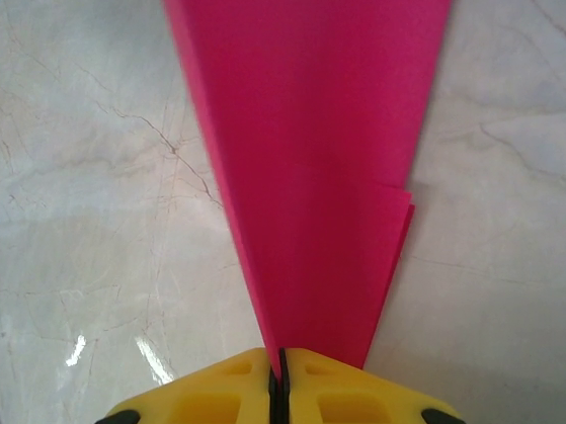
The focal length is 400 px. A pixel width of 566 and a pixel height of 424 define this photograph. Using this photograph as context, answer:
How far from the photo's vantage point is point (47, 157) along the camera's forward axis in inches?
7.25

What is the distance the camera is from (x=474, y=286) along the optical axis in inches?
3.14

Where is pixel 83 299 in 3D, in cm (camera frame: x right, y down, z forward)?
(-7.8, 3.4, 15.2)

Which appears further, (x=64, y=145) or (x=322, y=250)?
(x=64, y=145)

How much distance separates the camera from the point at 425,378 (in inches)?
3.23

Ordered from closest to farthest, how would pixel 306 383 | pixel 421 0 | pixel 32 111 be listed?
pixel 306 383 → pixel 421 0 → pixel 32 111

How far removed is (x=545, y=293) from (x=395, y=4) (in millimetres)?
70

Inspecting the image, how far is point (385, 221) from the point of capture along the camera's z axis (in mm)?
91

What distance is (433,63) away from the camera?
0.296 feet

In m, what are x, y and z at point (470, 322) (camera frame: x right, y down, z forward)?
(0.037, 0.022, 0.079)

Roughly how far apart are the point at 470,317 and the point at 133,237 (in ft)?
0.361

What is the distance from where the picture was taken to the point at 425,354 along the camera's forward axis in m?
0.083

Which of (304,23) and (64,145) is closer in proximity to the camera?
(304,23)

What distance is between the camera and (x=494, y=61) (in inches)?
3.31

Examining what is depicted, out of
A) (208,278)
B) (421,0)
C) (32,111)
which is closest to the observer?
(421,0)

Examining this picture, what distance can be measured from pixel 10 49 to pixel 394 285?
255 mm

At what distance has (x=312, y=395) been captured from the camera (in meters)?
0.067

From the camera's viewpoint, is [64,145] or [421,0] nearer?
[421,0]

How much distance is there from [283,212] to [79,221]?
103mm

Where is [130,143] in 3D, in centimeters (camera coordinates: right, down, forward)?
(-5.8, -2.6, 15.0)

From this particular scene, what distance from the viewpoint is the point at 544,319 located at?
7.3 centimetres

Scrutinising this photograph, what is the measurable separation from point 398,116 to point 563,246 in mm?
42

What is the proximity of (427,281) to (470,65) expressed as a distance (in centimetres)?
4.8
